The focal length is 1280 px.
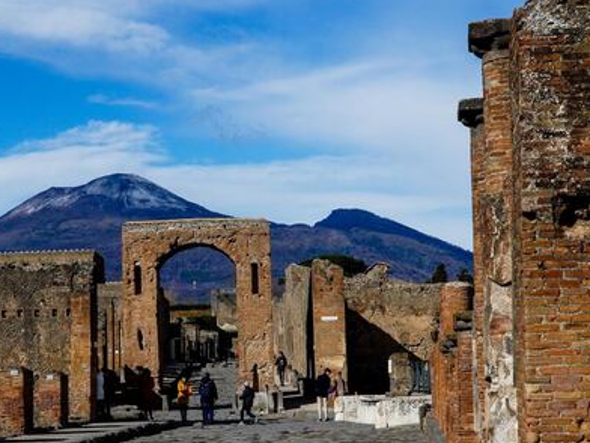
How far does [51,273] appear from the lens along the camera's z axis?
34.4m

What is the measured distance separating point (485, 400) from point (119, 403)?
22.5 metres

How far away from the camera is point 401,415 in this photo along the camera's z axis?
74.4ft

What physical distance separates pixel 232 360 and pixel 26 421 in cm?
4984

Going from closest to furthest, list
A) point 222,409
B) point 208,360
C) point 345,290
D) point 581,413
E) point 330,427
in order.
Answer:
point 581,413
point 330,427
point 222,409
point 345,290
point 208,360

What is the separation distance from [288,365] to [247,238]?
9260 mm

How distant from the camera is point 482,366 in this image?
337 inches

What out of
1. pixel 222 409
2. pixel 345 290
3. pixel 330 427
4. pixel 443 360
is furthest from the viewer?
pixel 345 290

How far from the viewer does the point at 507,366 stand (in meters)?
7.74

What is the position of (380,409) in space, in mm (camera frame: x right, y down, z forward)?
(1515, 3349, 22999)

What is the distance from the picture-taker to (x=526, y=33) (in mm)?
5378

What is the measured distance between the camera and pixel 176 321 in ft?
227

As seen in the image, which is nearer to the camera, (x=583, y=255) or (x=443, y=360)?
(x=583, y=255)

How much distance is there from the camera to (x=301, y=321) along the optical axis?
41.2 m

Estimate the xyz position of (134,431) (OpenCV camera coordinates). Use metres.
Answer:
(-2.67, 3.51, 21.15)

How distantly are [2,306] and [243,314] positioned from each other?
21.6ft

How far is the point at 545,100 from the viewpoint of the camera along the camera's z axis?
534cm

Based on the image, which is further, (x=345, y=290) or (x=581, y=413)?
(x=345, y=290)

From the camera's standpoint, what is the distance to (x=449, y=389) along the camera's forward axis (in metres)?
14.2

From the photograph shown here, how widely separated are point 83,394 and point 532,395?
66.7 ft

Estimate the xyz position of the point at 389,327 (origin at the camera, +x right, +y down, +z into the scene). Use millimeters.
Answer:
(2843, 3227, 39214)

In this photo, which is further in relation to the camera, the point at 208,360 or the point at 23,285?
the point at 208,360

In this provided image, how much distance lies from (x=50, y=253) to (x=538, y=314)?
1462 inches
